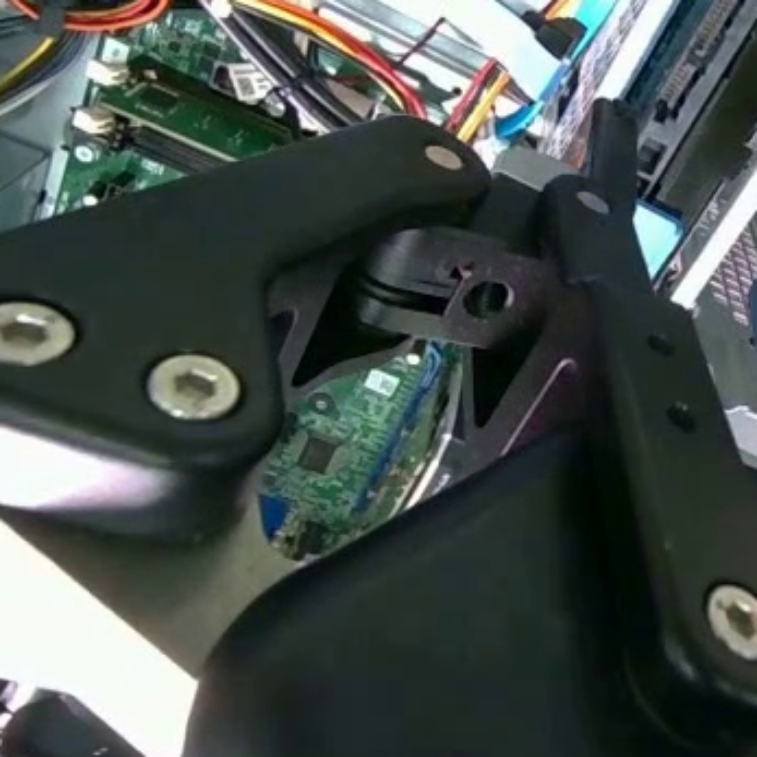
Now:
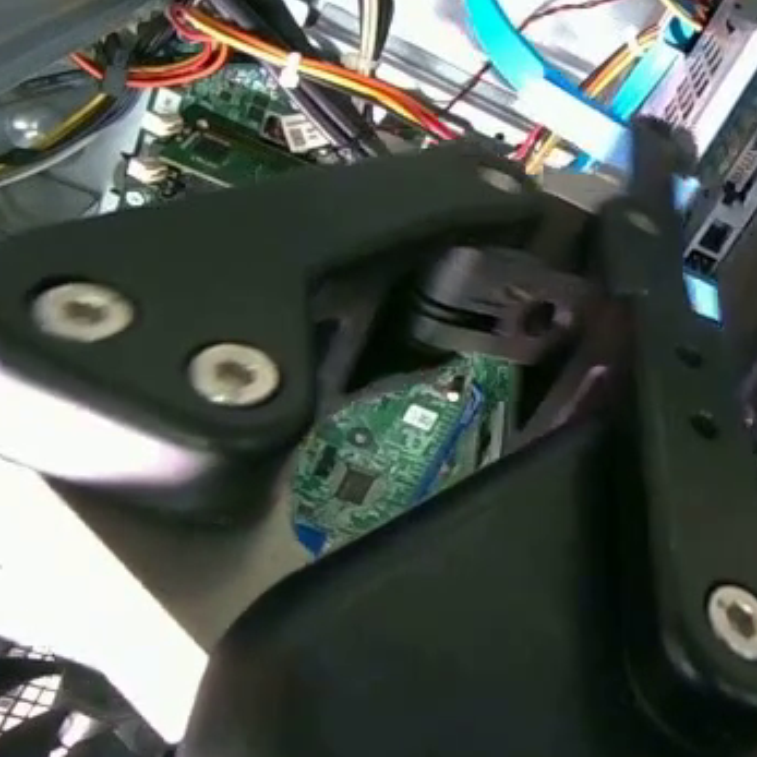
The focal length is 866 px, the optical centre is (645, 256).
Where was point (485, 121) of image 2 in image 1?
[442, 74]
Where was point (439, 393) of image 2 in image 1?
[399, 358]
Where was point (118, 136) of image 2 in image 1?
[67, 90]
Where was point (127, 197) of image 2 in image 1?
[76, 153]
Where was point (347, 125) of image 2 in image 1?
[289, 64]
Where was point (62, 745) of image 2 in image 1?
[6, 710]
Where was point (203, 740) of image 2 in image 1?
on the gripper
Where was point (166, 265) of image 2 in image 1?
on the gripper
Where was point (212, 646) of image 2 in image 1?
on the gripper
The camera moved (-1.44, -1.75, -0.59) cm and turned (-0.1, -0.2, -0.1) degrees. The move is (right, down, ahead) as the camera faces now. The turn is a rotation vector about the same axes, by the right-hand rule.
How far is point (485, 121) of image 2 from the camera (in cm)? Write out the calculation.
In image 1: (442, 74)
Lens distortion: small
Corrected for the turn = (442, 74) rotated by (0.1, 0.2, 0.1) degrees = (445, 72)
Disparity in y = 72 − 121 = -49 px
Pixels from centre = 72 − 256 = -184 px
Depth = (focal length × move down − pixels from centre × move ahead) / disparity = (866 × (-1.75) − (-184) × (-0.59)) / (-49) = (-1515.5 − 108.56) / (-49) = -1624.06 / (-49) = 33.1 cm
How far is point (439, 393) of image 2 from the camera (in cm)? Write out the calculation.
In image 1: (399, 358)
Lens distortion: small
Corrected for the turn = (399, 358) rotated by (0.1, 0.2, 0.1) degrees = (402, 356)
Disparity in x = 402 − 439 = -37 px
Pixels from centre = 402 − 645 = -243 px
Depth = (focal length × move right − pixels from centre × move ahead) / disparity = (866 × (-1.44) − (-243) × (-0.59)) / (-37) = (-1247.04 − 143.37) / (-37) = -1390.41 / (-37) = 37.6 cm
